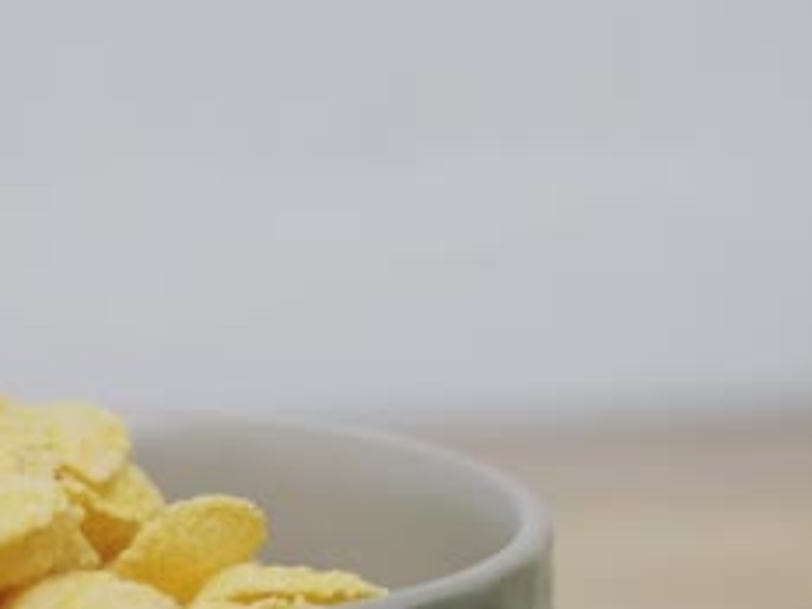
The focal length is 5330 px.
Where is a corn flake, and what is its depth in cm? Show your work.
Pixel: (85, 607)
Opposite edges: (1, 607), (176, 603)
Size in pixels = sqrt((176 - 1)^2 + (607 - 603)^2) = 175 px
Real size: about 2.1 cm
Depth = focal length * real size / size in pixels = 5330 * 2.1 / 175 = 64.0 cm
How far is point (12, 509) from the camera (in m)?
0.633
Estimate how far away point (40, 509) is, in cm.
63.2
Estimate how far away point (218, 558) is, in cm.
66.2
